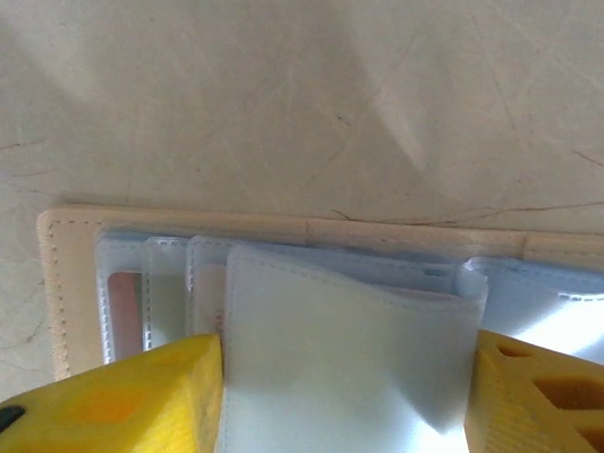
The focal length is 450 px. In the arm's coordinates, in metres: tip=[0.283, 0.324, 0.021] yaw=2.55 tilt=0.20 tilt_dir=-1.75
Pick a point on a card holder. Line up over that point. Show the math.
Card holder: pixel (348, 302)
Where the gripper would land: (338, 357)
Offset right in the image ≈ 0.002 m
Offset up in the image ≈ 0.018 m
Image right, in the arm's axes = (cos(yaw), sin(yaw)) = (cos(2.55), sin(2.55)) = (-0.830, 0.558)
Image up, in the arm's axes = (-sin(yaw), cos(yaw)) = (-0.558, -0.830)
Move = offset right * image right + offset up * image up = 0.002 * (-0.830, 0.558) + 0.018 * (-0.558, -0.830) = (-0.012, -0.014) m
New position = tip + move = (0.283, 0.324) + (-0.012, -0.014) = (0.271, 0.310) m
Distance to move = sqrt((-0.012)^2 + (-0.014)^2) = 0.018 m
Lined up before the move (within 0.02 m)? 0.018 < 0.02, so yes
